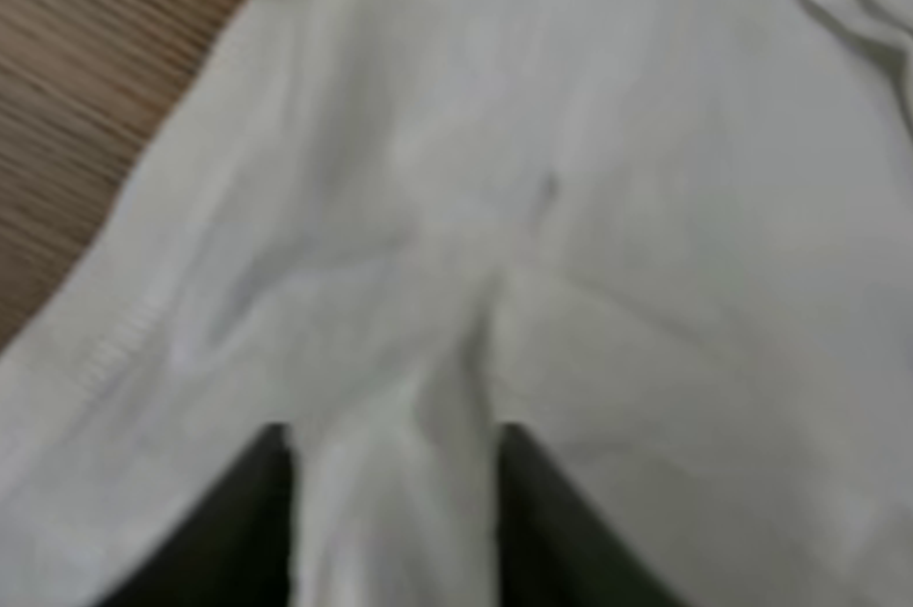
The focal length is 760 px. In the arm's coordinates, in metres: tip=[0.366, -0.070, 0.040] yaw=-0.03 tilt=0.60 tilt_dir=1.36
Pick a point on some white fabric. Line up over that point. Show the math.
White fabric: at (640, 167)
Going straight down, the gripper lands at: (366, 406)
Gap right in the image ≈ 0.058 m
Gap up in the image ≈ 0.049 m
Image right, in the arm's axes = (cos(yaw), sin(yaw)) = (cos(-0.03), sin(-0.03)) = (1.000, -0.030)
Image up, in the arm's axes = (-sin(yaw), cos(yaw)) = (0.030, 1.000)
Move = gap right × image right + gap up × image up = 0.058 × (1.000, -0.030) + 0.049 × (0.030, 1.000) = (0.059, 0.047) m
New position = tip + move = (0.366, -0.070) + (0.059, 0.047) = (0.425, -0.023) m
Length of the move = √(0.059² + 0.047²) = 0.075 m
Lined up already (within 0.02 m)? 0.075 ≥ 0.02, so no
